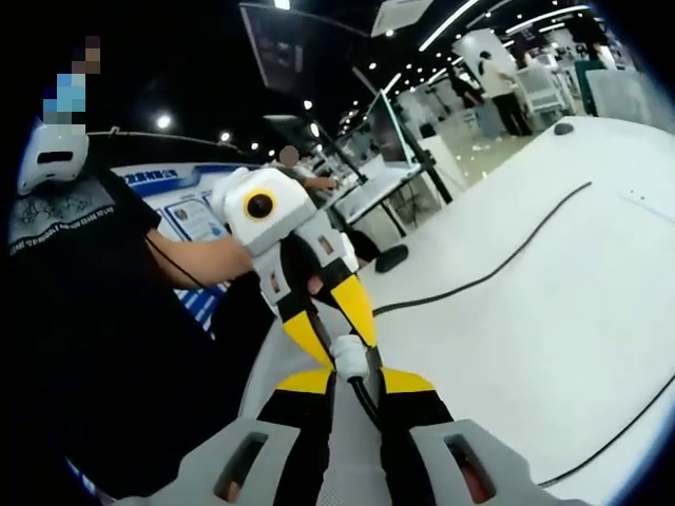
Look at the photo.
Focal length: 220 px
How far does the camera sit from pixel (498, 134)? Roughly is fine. approx. 108 inches
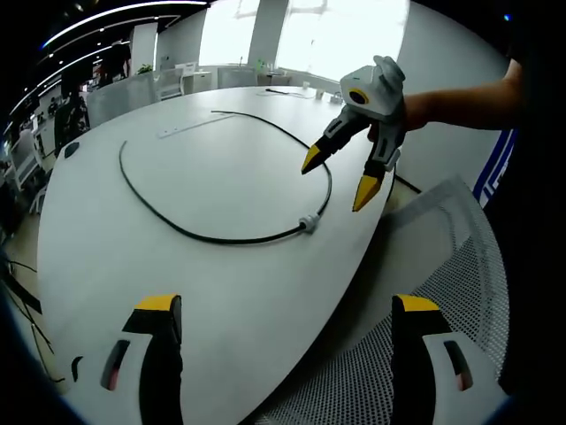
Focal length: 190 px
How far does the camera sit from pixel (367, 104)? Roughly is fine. approx. 7 inches
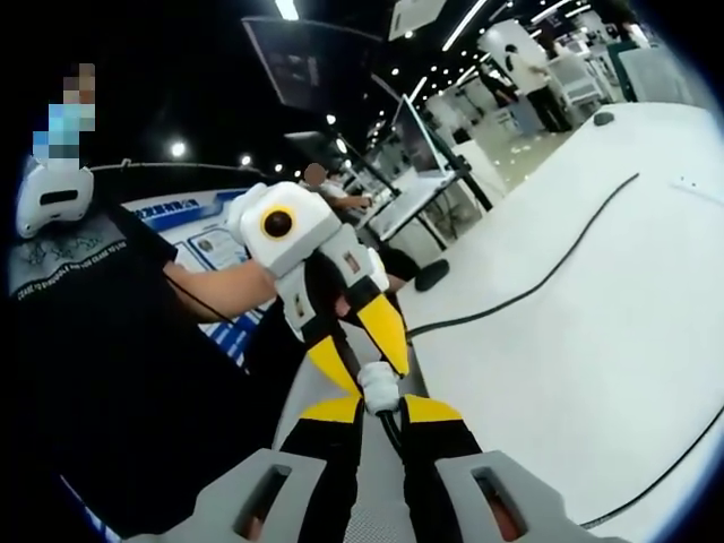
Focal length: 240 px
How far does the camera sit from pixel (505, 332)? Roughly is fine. approx. 12 inches
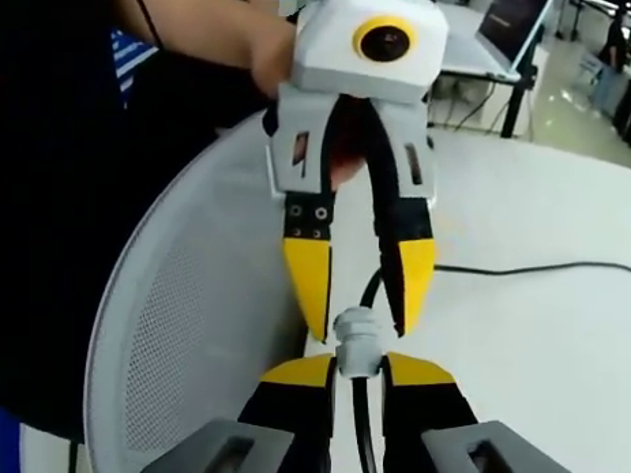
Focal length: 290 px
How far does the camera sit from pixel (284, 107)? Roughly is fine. approx. 5 inches
